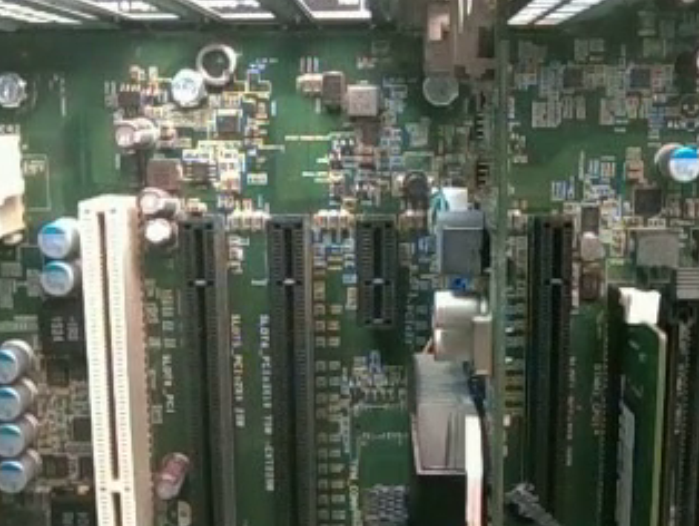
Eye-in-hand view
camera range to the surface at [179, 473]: 21.6 cm
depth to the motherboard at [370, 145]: 20.5 cm
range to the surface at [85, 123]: 20.8 cm
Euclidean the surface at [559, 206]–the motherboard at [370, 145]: 4.7 cm
